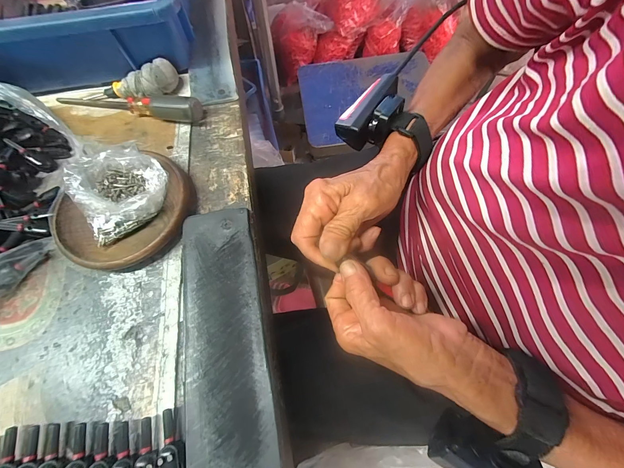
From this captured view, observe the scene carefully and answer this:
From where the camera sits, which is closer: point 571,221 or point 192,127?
point 571,221

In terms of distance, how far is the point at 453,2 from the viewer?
101.7cm

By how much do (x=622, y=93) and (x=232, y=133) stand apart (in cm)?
29.0

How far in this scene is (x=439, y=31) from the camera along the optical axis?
3.567 ft

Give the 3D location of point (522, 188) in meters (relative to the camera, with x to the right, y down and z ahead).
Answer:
(0.141, -0.030, 0.189)

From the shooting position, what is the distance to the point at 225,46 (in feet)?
1.086

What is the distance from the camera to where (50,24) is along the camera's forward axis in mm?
255

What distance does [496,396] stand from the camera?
0.166 metres

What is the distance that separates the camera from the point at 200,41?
1.136ft

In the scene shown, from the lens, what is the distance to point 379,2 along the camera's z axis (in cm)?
103.2

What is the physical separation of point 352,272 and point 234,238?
0.104 m

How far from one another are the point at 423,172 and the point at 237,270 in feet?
0.634

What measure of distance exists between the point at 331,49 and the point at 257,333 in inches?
48.13

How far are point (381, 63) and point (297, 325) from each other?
1.104m

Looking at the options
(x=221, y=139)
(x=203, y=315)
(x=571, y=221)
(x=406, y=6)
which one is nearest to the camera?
(x=571, y=221)

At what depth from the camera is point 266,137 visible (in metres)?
0.974

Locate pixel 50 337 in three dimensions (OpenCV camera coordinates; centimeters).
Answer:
(-20.9, 8.3, 22.6)

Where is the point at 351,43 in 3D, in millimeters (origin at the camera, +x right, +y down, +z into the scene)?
(155, -756, 1118)

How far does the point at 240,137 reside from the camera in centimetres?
29.8

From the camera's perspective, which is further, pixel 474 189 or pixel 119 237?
pixel 119 237

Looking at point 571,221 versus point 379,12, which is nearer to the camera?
point 571,221

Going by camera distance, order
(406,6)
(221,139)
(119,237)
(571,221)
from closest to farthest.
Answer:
(571,221), (119,237), (221,139), (406,6)

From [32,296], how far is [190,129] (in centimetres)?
20.6
